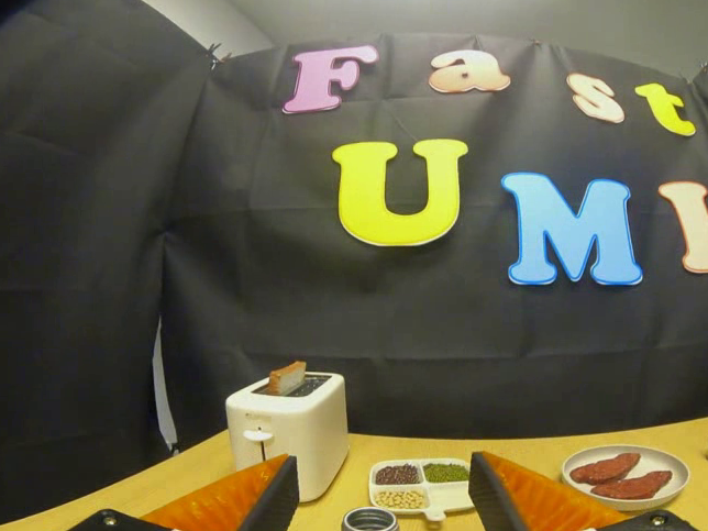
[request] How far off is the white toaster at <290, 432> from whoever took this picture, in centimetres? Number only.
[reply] 34.3
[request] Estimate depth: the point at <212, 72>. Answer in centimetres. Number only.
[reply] 102.3
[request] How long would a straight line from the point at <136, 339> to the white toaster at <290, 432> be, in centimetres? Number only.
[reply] 61.5
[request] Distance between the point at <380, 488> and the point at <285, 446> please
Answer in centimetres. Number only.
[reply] 15.5
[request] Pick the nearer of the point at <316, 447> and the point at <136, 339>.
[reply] point at <316, 447>
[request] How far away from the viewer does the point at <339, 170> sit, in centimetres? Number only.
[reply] 82.5
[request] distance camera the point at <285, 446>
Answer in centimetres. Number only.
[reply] 33.9
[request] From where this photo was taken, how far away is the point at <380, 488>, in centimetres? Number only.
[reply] 37.7
